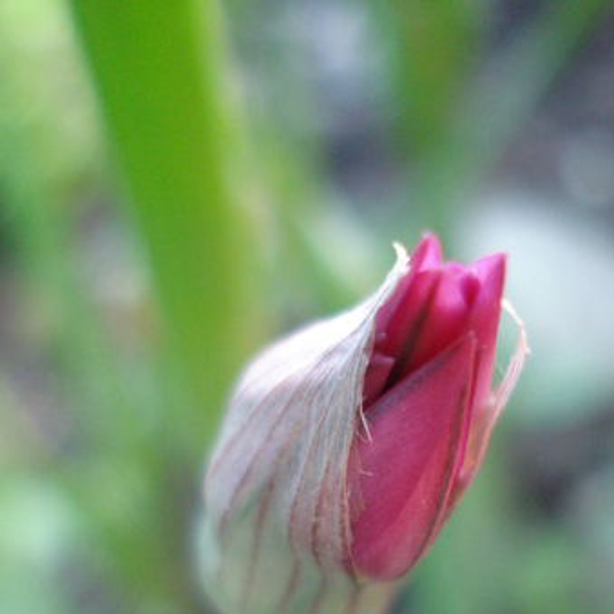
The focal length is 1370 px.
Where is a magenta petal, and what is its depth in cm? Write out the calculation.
Location: (410, 464)
Endpoints: (370, 576), (470, 334)
Apparent size = sqrt((470 - 370)^2 + (576 - 334)^2) = 262 px
Real size: about 1.1 cm
Distance from the camera = focal length * real size / apparent size = 1370 * 1.1 / 262 = 5.8 cm
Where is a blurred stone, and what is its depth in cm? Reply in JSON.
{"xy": [578, 305], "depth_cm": 14.9}
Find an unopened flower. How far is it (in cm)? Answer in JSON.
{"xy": [352, 453], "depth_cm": 5.6}
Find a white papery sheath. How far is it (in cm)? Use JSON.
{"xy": [292, 493], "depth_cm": 5.8}
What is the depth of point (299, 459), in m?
0.058
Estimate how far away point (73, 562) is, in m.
0.148
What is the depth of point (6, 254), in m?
0.192
